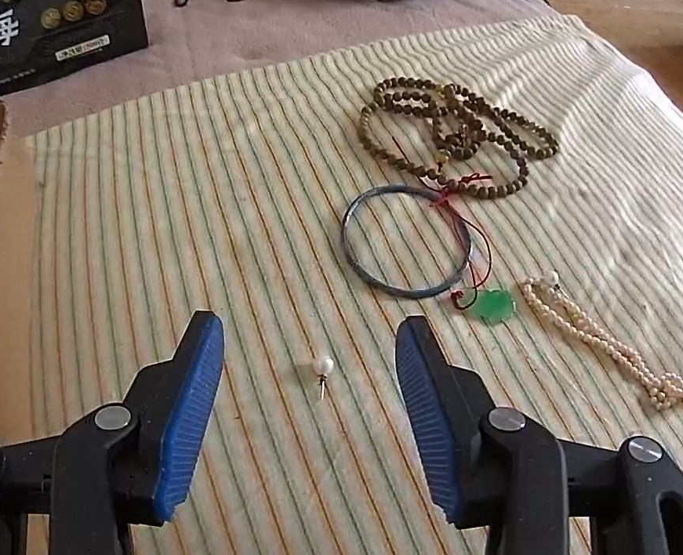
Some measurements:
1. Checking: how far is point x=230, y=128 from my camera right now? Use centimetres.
28.8 cm.
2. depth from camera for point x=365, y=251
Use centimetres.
24.4 cm.
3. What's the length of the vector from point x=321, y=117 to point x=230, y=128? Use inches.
2.3 in.
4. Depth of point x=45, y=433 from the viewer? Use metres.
0.173 m.
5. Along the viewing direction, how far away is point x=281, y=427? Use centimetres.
19.1 cm.
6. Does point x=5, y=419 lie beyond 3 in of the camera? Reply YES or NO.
YES.
